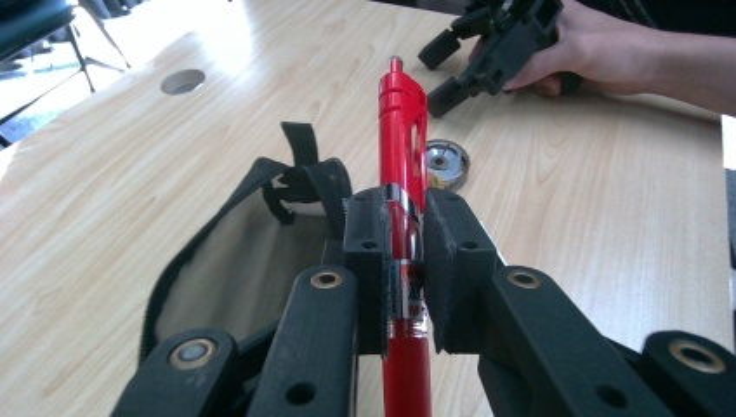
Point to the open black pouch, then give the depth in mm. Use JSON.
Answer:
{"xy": [233, 252], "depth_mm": 277}

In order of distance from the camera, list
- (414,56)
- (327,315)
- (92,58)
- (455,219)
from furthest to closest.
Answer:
(92,58), (414,56), (455,219), (327,315)

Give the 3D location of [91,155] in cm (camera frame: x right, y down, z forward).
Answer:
(-26.4, -5.1, 35.6)

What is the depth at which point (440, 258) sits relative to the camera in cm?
8.4

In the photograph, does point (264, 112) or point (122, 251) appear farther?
point (264, 112)

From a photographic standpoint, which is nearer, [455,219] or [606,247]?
[455,219]

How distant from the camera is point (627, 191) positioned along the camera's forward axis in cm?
28.9

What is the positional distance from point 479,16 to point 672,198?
21.8 cm

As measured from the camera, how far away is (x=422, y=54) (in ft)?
1.28

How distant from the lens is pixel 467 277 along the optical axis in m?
0.07

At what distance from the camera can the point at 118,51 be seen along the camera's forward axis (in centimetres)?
122.5

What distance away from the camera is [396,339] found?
91 mm

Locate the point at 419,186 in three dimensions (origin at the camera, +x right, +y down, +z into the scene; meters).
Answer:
(0.015, -0.007, 0.111)

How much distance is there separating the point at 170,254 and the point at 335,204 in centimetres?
15.3

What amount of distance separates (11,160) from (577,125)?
0.53 meters

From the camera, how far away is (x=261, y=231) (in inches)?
11.31

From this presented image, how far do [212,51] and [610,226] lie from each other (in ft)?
1.51

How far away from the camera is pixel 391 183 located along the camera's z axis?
0.10 metres

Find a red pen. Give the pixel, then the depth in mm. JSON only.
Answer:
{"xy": [401, 112], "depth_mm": 117}
